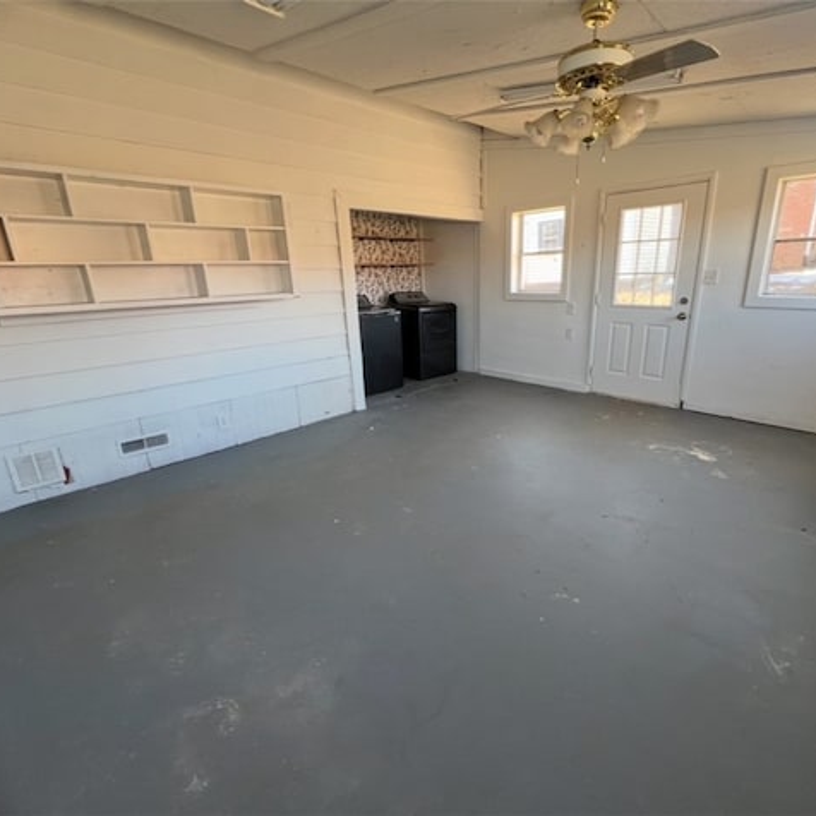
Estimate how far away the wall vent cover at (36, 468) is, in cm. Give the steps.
Endpoints: (10, 478), (65, 466)
Actual span ≈ 34.3 cm
Span in the image = √((65 - 10)² + (478 - 466)²) = 56 px
Focal length ≈ 470 px
Distance = focal length · actual span / span in the image = 470 · 34.3 / 56 = 287.9 cm
